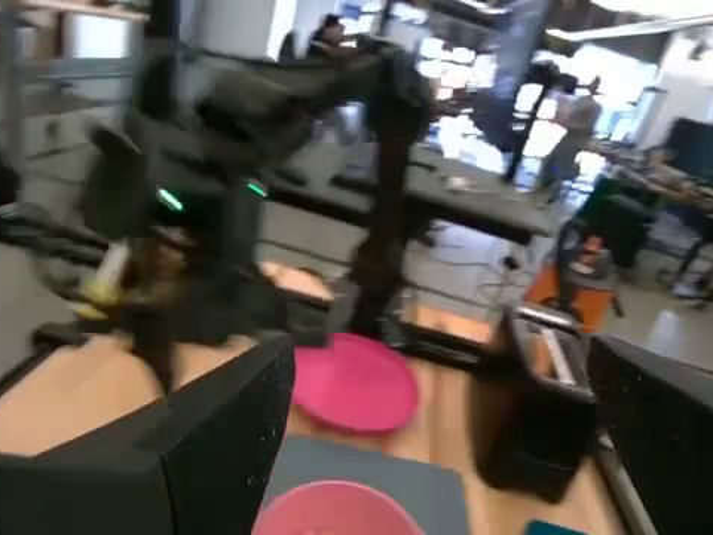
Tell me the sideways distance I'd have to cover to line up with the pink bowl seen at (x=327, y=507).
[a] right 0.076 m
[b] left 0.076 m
[b] left 0.076 m
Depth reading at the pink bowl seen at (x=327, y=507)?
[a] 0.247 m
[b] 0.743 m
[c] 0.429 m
[c] 0.429 m
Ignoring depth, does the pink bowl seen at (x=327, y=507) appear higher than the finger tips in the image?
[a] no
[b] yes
[a] no
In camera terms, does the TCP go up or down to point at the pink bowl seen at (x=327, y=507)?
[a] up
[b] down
[b] down
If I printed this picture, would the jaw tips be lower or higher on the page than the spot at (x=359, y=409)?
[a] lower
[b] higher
[b] higher
